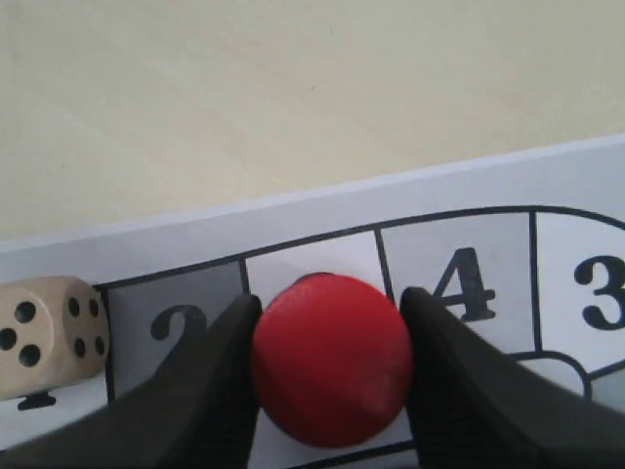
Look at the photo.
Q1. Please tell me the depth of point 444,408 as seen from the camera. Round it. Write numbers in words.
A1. eight centimetres

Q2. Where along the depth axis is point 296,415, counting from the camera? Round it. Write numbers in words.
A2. ten centimetres

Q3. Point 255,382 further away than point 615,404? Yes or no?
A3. no

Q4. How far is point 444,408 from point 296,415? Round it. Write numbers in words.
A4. three centimetres

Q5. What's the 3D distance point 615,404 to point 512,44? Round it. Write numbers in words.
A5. twelve centimetres

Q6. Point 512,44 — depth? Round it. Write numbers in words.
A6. eighteen centimetres

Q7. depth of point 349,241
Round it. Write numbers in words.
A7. sixteen centimetres

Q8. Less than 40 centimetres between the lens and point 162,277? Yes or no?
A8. yes

